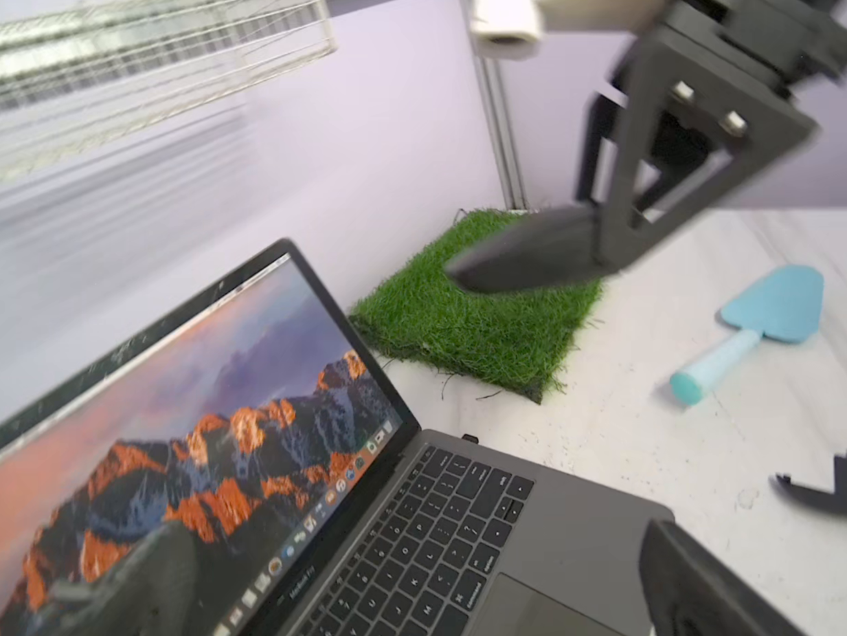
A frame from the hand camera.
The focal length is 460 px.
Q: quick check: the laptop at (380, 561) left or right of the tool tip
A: Left.
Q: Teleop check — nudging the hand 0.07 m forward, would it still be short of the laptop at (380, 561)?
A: Yes.
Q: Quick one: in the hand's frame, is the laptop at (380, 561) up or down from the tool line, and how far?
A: 0.227 m down.
